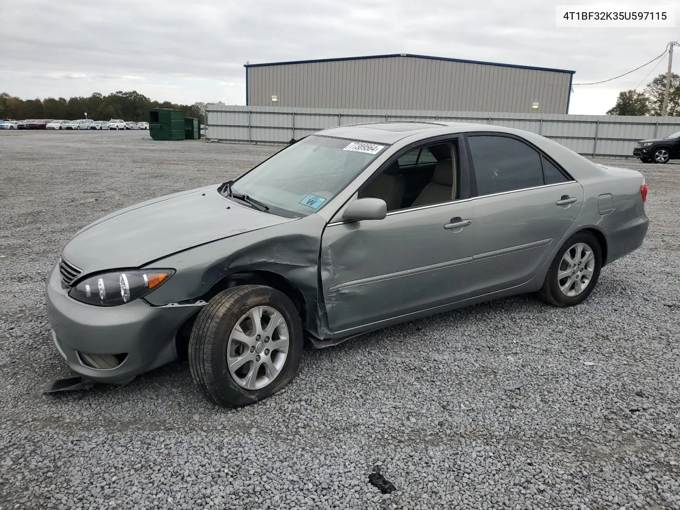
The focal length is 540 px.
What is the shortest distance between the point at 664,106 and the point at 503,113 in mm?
17383

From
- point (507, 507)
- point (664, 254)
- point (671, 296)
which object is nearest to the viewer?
point (507, 507)

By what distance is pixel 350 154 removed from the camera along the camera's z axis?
383 cm

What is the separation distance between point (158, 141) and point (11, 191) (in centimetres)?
2404

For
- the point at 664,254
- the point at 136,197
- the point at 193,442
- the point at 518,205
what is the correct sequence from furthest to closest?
the point at 136,197, the point at 664,254, the point at 518,205, the point at 193,442

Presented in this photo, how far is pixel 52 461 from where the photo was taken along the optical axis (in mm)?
2566

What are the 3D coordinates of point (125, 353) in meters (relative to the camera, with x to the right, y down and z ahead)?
(-1.14, 0.52, 2.84)

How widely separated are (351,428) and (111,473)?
120cm

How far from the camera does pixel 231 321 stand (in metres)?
2.89

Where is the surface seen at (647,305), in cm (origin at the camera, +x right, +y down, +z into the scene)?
(275, 45, 480)

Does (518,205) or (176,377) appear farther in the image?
(518,205)

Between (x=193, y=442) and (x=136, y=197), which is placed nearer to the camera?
(x=193, y=442)

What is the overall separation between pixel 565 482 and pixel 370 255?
5.34 feet

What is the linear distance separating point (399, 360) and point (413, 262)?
2.24ft

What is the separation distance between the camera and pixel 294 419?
9.73 ft

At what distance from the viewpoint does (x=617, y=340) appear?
160 inches

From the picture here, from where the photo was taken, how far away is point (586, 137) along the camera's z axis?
25594 mm

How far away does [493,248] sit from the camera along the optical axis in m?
3.98

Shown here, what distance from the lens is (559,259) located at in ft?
14.6

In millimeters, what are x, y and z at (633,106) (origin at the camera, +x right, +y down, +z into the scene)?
(33934, -17166, 62094)

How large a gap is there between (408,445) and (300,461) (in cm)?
56

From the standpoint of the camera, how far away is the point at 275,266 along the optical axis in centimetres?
314

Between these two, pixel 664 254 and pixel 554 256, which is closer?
pixel 554 256
